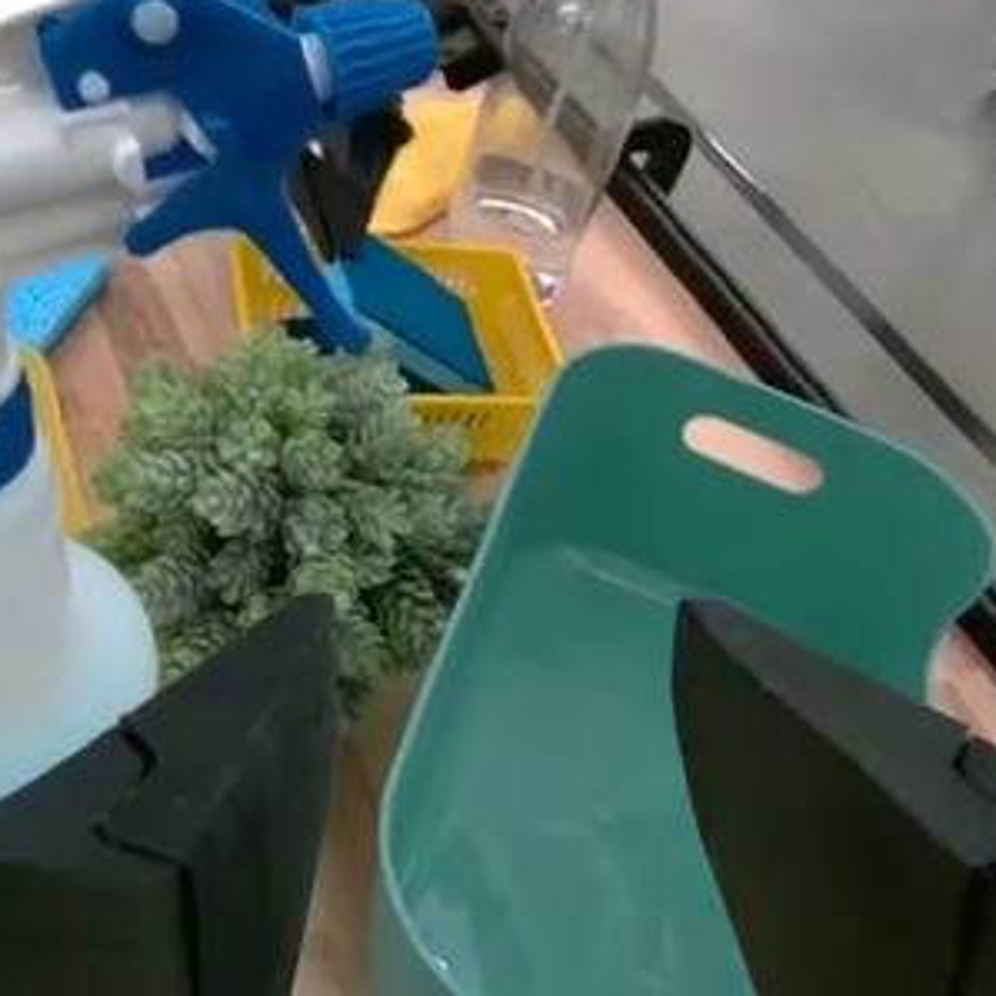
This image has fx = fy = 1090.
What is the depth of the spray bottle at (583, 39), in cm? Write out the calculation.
Actual span ≈ 7.1 cm
Opposite edges: (522, 9), (647, 71)
Span in pixels = √((647 - 522)² + (71 - 9)²) = 140 px
Depth = focal length × actual span / span in pixels = 1090 × 7.1 / 140 = 55.3 cm
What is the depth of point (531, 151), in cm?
57.9
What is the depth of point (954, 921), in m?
0.060
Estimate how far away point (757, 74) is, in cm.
304.2
